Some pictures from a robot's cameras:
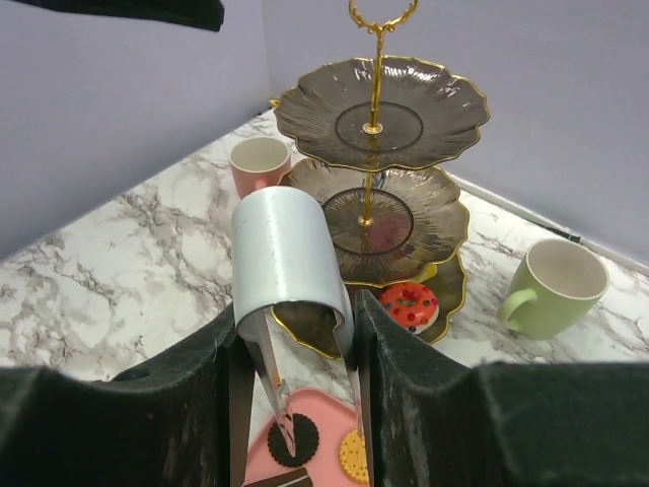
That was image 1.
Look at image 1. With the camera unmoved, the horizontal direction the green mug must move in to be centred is left.
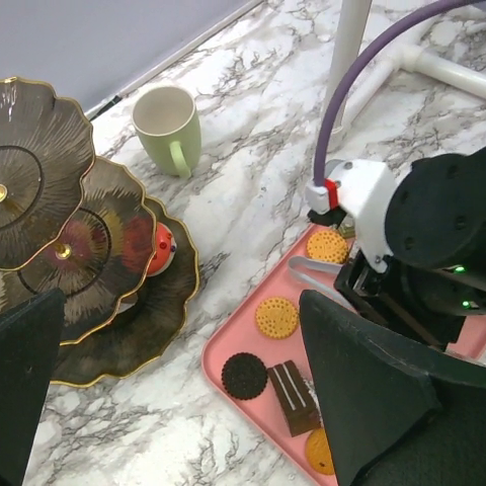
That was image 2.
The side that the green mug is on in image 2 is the left.
